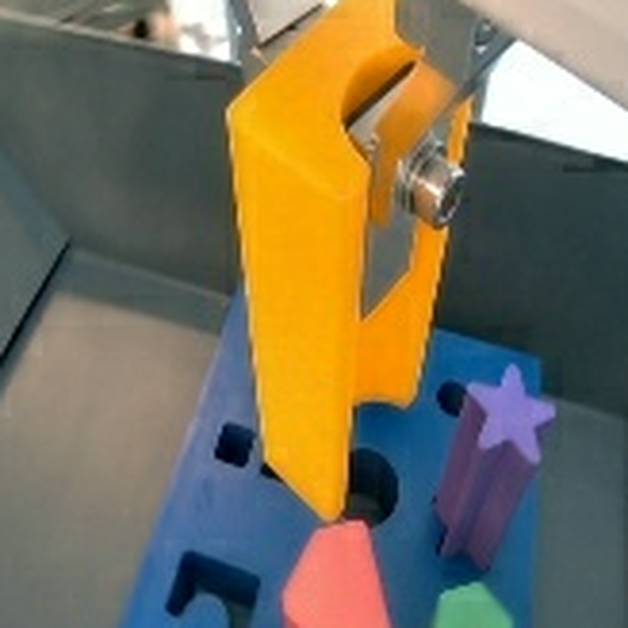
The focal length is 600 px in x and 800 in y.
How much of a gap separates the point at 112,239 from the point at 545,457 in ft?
1.27

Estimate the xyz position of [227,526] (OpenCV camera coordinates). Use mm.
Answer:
(-54, 100, 368)

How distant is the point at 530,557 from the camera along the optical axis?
1.183ft

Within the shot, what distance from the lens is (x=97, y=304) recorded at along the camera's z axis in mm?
519

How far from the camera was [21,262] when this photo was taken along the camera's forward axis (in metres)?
0.51

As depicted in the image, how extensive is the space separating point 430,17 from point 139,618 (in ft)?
1.02

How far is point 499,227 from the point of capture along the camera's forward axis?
1.422ft

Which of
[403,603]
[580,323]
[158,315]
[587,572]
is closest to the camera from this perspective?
[403,603]

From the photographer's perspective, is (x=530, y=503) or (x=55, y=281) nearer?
(x=530, y=503)

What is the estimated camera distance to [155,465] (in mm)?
443

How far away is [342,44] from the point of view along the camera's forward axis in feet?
0.44

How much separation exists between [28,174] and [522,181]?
41.0 cm

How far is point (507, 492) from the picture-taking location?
1.002 ft

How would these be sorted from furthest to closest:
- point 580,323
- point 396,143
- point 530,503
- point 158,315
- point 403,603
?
point 158,315, point 580,323, point 530,503, point 403,603, point 396,143

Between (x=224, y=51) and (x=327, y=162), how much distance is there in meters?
0.40

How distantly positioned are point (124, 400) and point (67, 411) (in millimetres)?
45

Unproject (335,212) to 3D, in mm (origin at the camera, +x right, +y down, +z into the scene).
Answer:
(4, -15, 119)

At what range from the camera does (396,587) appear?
35.1cm

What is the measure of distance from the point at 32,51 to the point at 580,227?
423 millimetres

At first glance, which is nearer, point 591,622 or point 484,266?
point 591,622

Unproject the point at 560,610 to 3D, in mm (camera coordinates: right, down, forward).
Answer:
(167, 150, 396)

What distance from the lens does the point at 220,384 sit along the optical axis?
42.0cm

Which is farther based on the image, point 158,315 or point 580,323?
point 158,315
